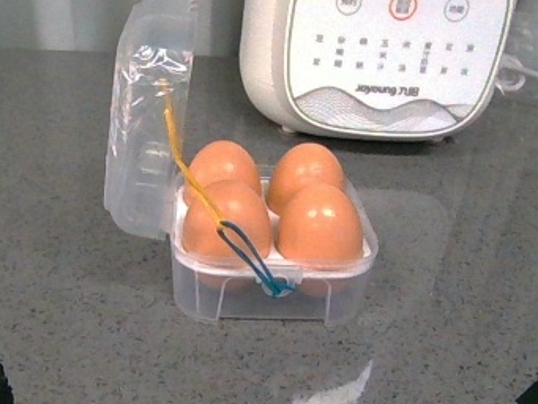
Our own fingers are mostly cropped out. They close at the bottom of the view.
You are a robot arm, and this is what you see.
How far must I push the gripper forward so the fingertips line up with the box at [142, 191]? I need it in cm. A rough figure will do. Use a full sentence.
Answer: Measured along the approach axis, the fingertips are short of the box at [142, 191] by 18 cm.
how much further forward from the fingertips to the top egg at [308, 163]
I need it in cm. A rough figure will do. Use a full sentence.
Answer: The forward offset of the top egg at [308, 163] from the gripper's fingertips along the gripper's pointing direction is 23 cm.
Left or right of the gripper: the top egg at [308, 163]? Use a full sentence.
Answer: Relative to the gripper, the top egg at [308, 163] is on the right.
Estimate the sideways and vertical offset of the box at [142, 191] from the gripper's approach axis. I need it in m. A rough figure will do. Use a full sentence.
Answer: Aligning the claw with the box at [142, 191] in the end effector's frame takes 0.04 m to the left and 0.04 m down.
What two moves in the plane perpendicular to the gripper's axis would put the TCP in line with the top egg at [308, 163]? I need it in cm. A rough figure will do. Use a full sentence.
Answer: The in-plane displacement from the gripper axis to the top egg at [308, 163] amounts to 4 cm to the right and 5 cm down.
